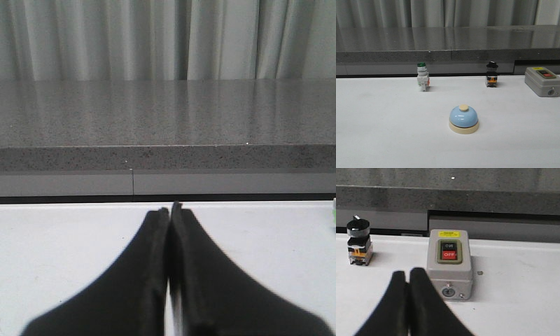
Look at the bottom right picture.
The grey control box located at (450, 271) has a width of 5.7 centimetres.
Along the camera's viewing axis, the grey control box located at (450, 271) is 39.6 centimetres out.
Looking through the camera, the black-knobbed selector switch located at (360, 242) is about 47.1 centimetres away.
